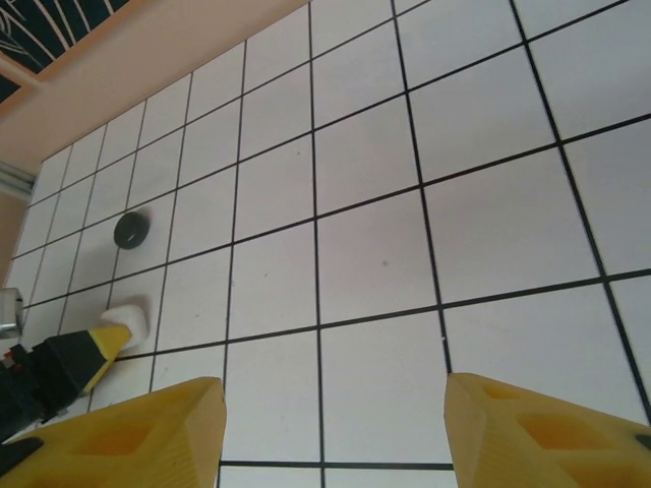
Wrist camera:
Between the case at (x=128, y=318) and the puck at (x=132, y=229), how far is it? 11.4 cm
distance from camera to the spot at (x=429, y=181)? 32.0 cm
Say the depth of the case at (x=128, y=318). 43.9 cm
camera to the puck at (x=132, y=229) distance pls 49.0 cm
